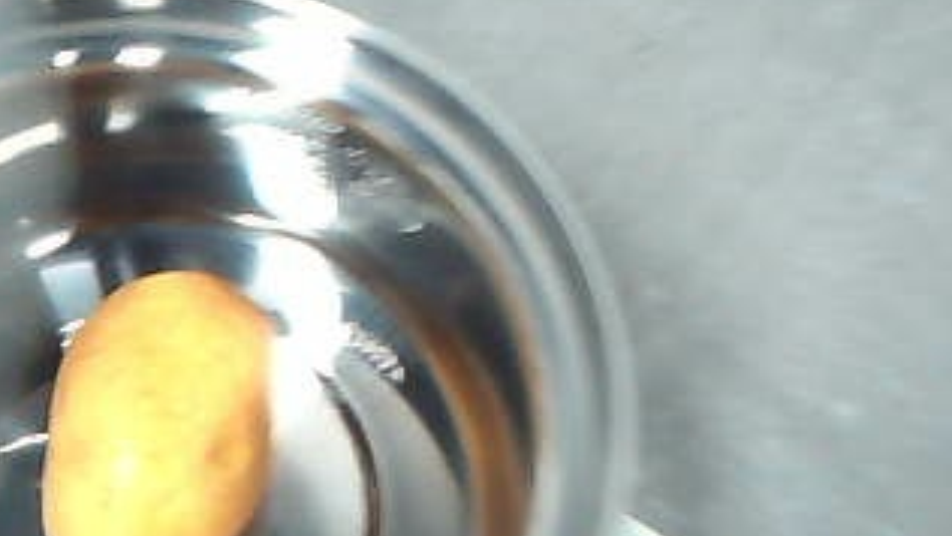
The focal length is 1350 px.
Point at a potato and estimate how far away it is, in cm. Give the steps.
Position in the image: (158, 423)
Edge pixels: (50, 438), (270, 443)
Size in pixels = sqrt((270 - 50)**2 + (443 - 438)**2) = 220 px
Actual size ~ 5.6 cm
Distance from the camera = focal length * actual size / size in pixels = 1350 * 5.6 / 220 = 34.4 cm
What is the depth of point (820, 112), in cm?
49.5
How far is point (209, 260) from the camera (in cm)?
38.9
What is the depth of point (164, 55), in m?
0.339
